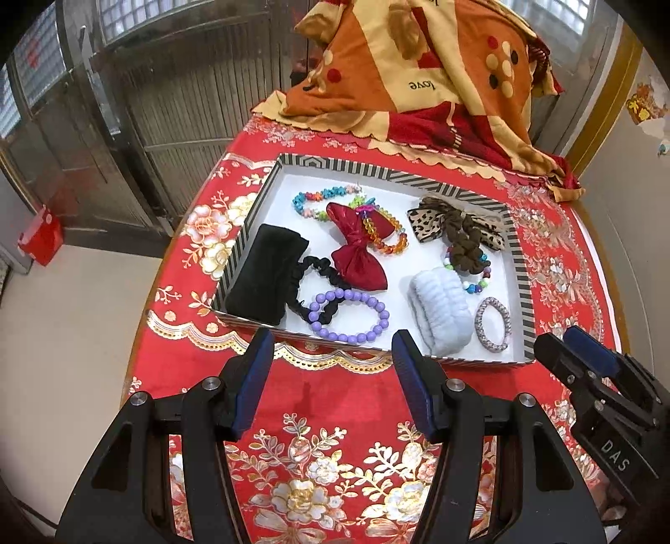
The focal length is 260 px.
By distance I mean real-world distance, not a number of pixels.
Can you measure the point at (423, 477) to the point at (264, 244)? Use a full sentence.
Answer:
The Euclidean distance from the point at (423, 477) to the point at (264, 244) measures 27.5 cm.
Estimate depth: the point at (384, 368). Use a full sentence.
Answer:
The depth at the point at (384, 368) is 22.9 cm.
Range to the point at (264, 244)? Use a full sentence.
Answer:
Judging by eye, the point at (264, 244) is 24.1 cm from the camera.
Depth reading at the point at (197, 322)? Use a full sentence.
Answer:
The camera sees the point at (197, 322) at a depth of 23.6 cm.
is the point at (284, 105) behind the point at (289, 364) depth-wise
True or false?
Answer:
true
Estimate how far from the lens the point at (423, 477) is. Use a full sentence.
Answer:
The point at (423, 477) is at a depth of 17.6 cm.
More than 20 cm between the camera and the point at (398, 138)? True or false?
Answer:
true
